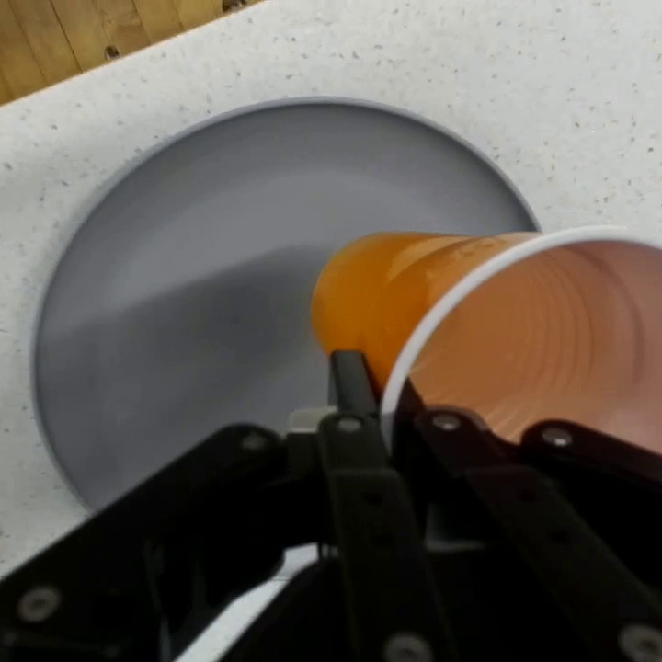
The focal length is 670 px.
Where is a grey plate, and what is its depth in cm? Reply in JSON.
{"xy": [179, 355], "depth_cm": 33.4}
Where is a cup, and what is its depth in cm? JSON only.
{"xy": [571, 325], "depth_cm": 19.7}
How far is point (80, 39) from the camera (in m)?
1.05
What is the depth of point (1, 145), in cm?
28.5
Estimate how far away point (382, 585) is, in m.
0.08
